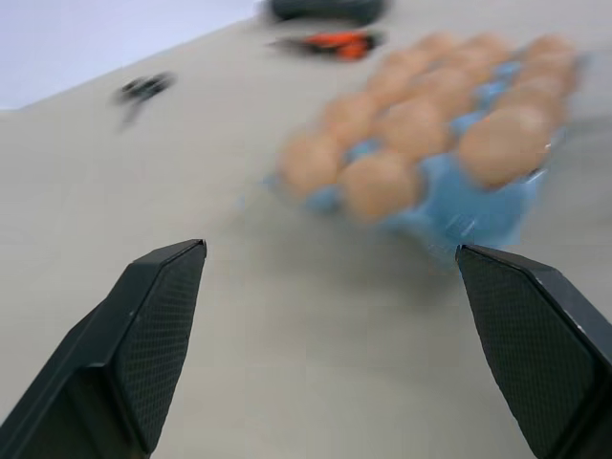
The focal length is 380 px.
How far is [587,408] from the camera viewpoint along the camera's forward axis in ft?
0.19

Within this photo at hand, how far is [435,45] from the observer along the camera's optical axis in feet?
1.00

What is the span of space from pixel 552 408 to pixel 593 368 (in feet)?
0.04

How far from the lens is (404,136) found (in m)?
0.20

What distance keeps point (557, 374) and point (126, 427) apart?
0.07 meters

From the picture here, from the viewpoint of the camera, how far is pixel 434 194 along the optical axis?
0.589 feet

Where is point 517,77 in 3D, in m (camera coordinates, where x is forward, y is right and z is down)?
(0.234, 0.133, -0.096)

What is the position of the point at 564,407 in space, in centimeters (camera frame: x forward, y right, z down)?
(6.2, 4.3, 3.0)

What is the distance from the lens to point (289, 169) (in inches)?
8.49

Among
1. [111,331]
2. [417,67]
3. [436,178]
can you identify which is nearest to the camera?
[111,331]

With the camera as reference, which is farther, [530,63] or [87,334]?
[530,63]

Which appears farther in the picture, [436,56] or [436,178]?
[436,56]

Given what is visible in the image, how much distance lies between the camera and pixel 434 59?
292 millimetres

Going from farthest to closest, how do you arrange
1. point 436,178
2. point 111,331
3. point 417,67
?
point 417,67 > point 436,178 > point 111,331

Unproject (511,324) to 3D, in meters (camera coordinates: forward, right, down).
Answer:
(0.077, 0.042, 0.019)

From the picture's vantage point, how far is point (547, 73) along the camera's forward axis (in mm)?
228

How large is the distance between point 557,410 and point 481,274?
1.33 inches

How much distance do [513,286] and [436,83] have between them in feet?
0.65

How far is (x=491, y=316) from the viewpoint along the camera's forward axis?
0.09 m

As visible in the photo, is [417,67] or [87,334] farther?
[417,67]

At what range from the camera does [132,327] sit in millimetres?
61

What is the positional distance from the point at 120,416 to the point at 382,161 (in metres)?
0.16

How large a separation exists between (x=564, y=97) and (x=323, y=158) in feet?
0.48
